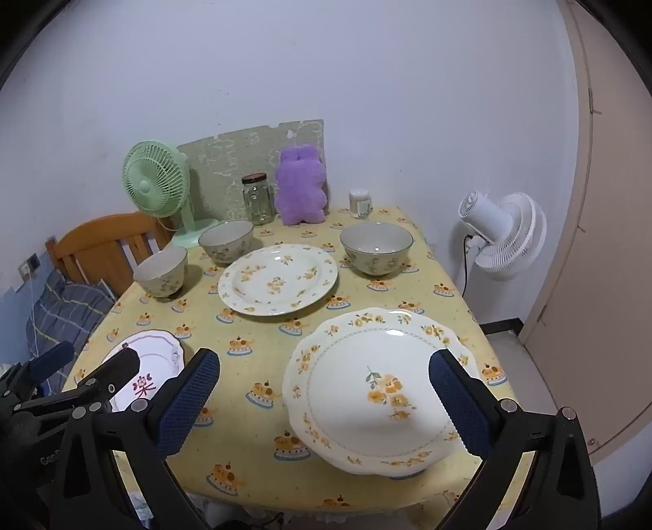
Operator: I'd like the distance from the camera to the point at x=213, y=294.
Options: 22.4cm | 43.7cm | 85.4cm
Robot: 43.7cm
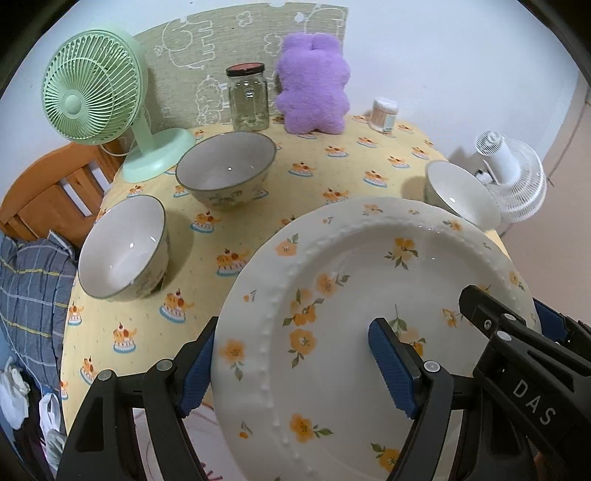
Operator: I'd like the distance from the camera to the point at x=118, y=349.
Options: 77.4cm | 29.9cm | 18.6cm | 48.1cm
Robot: 18.6cm
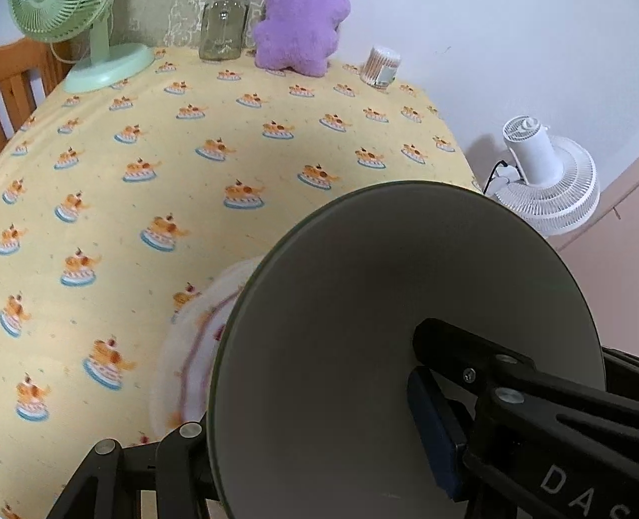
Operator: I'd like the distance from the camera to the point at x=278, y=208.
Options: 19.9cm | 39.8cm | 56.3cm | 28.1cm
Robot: 28.1cm
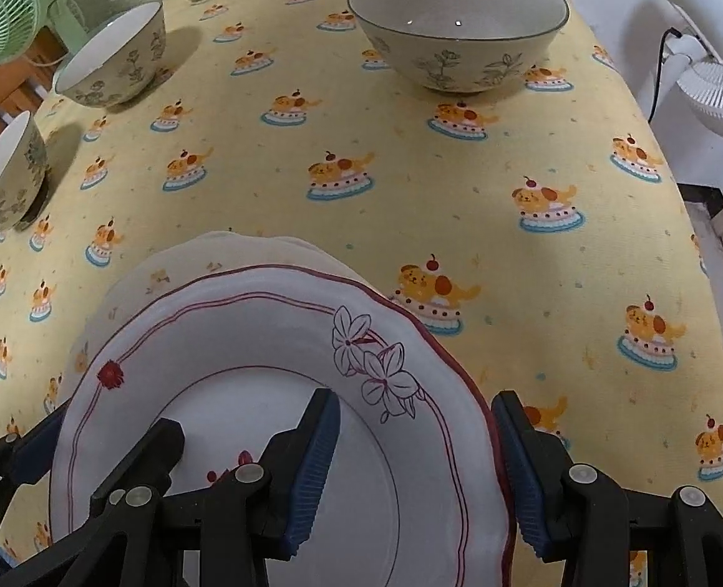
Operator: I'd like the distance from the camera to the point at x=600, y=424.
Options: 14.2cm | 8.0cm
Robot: 14.2cm
